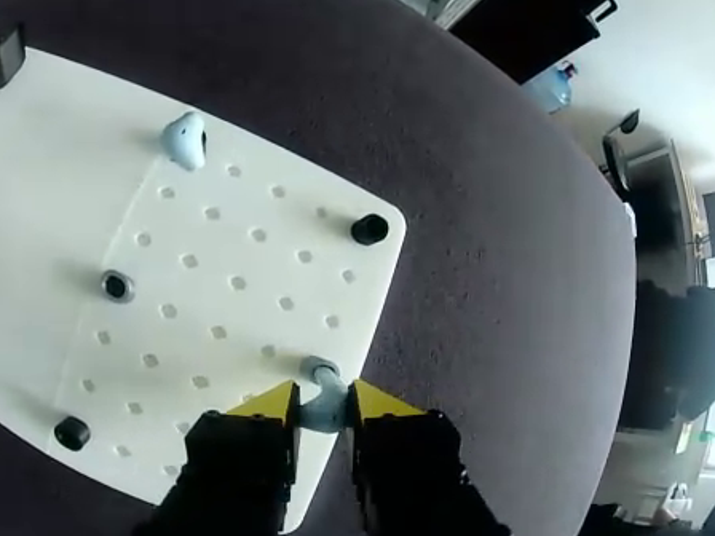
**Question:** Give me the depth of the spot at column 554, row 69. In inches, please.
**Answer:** 44.6 inches

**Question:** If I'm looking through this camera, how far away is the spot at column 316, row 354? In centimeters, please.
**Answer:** 13.1 centimeters

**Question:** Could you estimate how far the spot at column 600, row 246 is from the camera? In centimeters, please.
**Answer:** 27.9 centimeters

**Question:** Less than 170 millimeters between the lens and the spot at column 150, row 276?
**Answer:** yes

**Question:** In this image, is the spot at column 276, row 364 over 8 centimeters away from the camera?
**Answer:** yes

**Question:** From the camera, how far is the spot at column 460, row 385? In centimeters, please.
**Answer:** 17.0 centimeters

